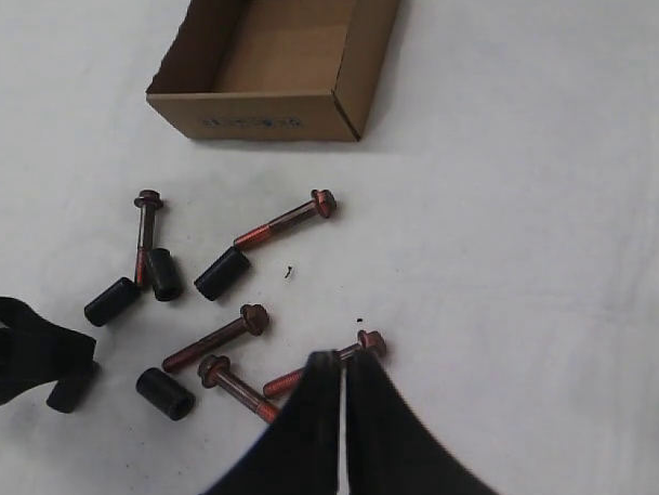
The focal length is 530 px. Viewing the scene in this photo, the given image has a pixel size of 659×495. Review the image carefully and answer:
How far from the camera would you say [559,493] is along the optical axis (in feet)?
0.782

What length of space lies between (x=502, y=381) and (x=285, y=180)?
18.8 cm

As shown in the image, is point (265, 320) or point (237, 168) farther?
point (237, 168)

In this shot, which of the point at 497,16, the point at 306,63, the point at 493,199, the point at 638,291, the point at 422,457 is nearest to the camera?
the point at 422,457

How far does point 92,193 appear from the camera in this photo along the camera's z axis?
42.9 centimetres

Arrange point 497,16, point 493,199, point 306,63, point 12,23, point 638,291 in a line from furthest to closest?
point 12,23 > point 306,63 > point 497,16 > point 493,199 > point 638,291

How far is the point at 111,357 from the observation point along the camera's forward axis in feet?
1.177

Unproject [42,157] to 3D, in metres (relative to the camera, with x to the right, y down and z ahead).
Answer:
(-0.251, -0.079, 0.471)

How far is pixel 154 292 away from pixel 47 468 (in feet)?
0.414

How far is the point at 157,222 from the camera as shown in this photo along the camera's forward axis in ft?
1.281

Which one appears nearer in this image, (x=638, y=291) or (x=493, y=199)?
(x=638, y=291)

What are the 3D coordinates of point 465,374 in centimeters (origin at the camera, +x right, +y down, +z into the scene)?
(6.9, 6.4, 27.2)

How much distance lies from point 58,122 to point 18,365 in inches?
11.30

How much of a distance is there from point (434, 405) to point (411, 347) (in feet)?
0.104

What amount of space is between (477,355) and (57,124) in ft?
1.369

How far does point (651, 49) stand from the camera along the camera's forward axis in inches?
11.73

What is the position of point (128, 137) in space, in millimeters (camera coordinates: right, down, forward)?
(-166, -91, 440)

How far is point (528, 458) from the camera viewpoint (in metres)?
0.248

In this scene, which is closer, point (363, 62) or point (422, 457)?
point (422, 457)

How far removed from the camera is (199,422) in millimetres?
316

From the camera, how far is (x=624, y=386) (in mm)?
244

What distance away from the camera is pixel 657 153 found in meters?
0.276

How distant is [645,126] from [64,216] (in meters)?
0.412
